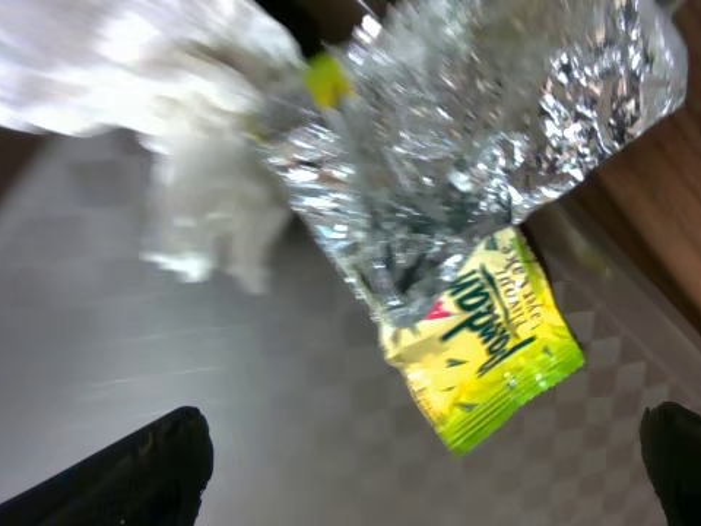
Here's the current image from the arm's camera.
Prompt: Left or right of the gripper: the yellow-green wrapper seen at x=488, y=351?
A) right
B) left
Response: A)

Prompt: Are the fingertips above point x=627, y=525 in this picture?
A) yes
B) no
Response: A)

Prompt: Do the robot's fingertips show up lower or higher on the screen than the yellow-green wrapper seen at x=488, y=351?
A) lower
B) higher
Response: A)

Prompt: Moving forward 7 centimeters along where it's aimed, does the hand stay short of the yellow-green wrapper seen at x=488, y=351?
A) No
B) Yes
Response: A)

